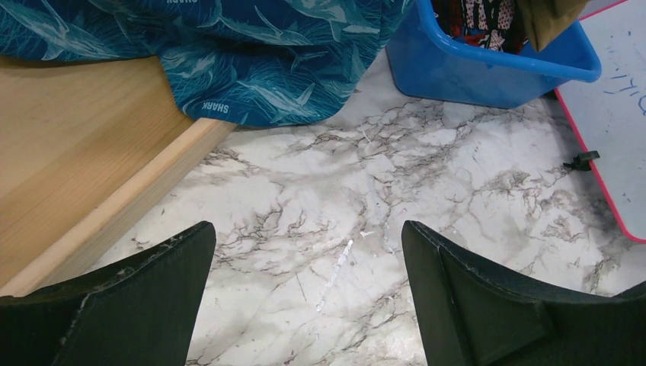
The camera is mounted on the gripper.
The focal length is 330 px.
Quick one: depth of the teal shorts located at column 252, row 85, in centimetres?
Answer: 34.4 cm
depth of the marble table located at column 426, row 191
Answer in centimetres.
Answer: 44.4 cm
how far is the teal shorts located at column 252, row 85 from the marble table located at column 426, row 191 in real life
Answer in centimetres.
Answer: 26.1 cm
